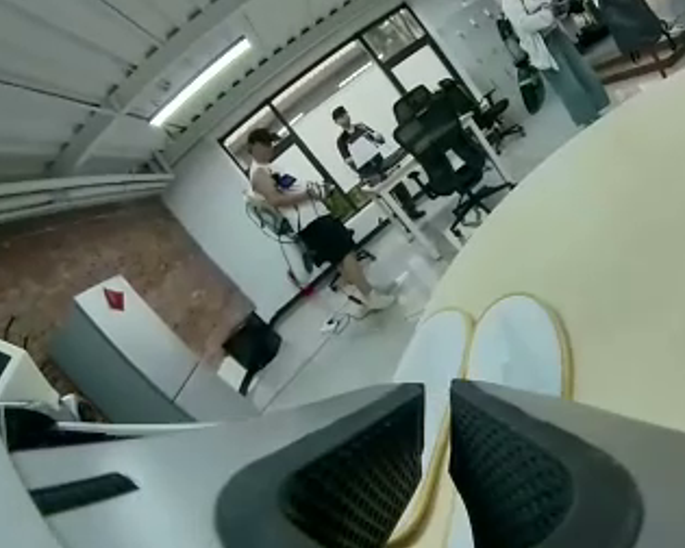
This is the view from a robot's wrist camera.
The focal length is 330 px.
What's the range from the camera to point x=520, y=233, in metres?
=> Approximately 0.446 m
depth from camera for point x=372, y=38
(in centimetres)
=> Approximately 412.7 cm
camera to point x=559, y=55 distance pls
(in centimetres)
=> Approximately 169.0 cm
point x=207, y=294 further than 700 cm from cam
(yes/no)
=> No
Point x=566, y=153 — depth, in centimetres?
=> Approximately 51.9 cm
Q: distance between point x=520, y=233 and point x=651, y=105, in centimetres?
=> Approximately 37.9 cm
